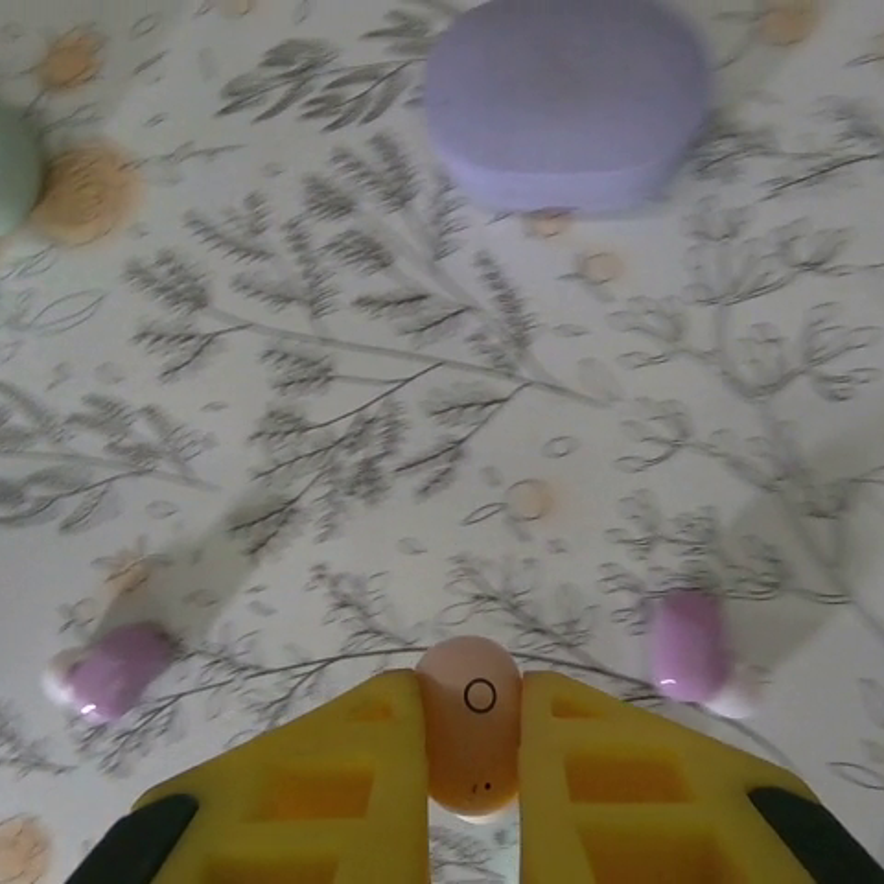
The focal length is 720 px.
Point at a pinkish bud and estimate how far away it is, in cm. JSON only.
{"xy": [470, 733], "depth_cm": 8.4}
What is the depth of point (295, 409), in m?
0.169
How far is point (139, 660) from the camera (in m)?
0.158
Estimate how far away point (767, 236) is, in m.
0.158
